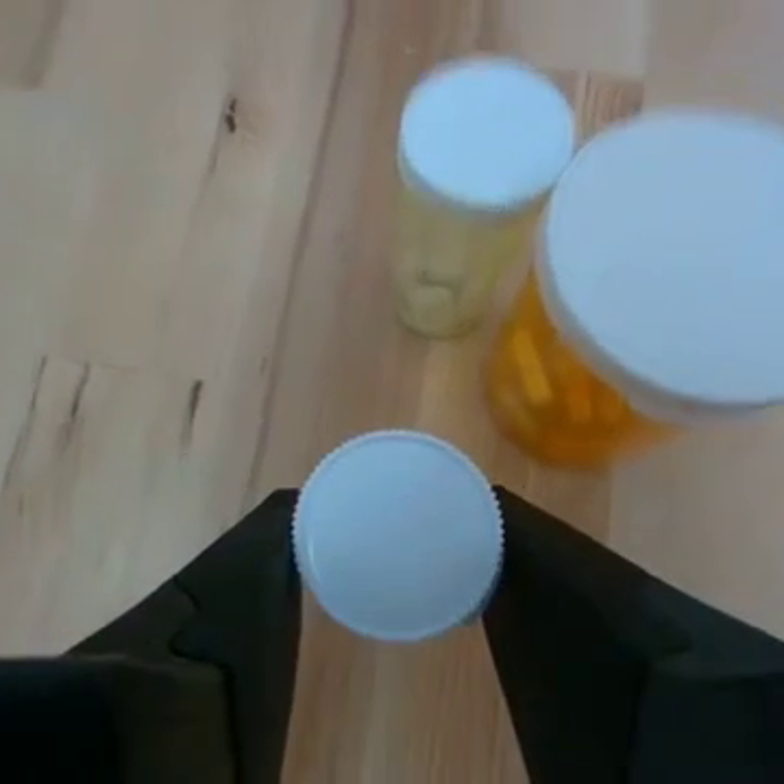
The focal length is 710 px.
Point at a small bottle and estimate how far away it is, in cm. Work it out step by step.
Pixel: (399, 534)
Opposite edges: (398, 430), (398, 641)
Span in pixels = 641 - 430 = 211 px
Actual span ≈ 2.8 cm
Distance = focal length × actual span / span in pixels = 710 × 2.8 / 211 = 9.4 cm
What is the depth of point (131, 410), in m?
0.159
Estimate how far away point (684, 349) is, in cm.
9.0
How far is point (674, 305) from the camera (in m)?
0.091
